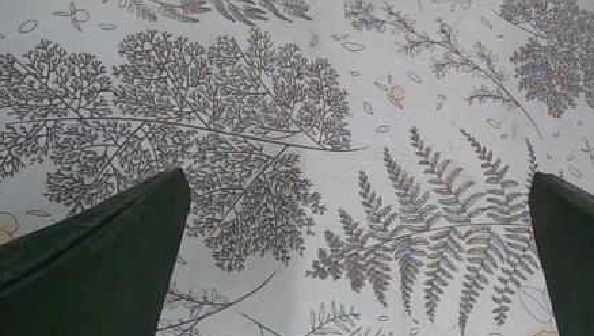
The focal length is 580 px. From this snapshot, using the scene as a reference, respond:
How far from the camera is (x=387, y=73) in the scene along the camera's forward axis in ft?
0.950

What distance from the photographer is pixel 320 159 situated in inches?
10.64

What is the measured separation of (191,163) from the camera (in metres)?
0.252

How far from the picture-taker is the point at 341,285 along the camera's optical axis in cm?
26.3

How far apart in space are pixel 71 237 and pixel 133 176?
5.65 inches

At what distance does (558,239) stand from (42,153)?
19.0 cm

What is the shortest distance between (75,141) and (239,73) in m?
0.073

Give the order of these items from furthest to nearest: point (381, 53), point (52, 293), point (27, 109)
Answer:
point (381, 53), point (27, 109), point (52, 293)

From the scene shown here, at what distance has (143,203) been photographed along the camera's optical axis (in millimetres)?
125

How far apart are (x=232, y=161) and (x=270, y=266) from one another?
4.7 centimetres

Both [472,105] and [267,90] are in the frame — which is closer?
[267,90]

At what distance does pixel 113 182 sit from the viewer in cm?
24.1

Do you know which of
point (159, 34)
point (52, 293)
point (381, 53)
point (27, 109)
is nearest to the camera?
point (52, 293)

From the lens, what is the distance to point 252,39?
0.887 feet

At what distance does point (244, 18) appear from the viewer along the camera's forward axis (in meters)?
0.271

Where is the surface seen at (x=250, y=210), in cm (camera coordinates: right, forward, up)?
(-1.9, 25.6, -1.8)

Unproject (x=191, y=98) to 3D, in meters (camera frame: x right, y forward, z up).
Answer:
(-0.045, 0.256, 0.031)

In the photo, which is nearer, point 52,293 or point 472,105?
point 52,293

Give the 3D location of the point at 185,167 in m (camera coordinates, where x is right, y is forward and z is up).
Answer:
(-0.046, 0.251, 0.001)

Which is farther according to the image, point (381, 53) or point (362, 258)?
point (381, 53)

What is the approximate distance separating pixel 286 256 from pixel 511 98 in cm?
15.5

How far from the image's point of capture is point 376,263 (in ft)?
0.885

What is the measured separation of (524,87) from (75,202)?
0.235 m
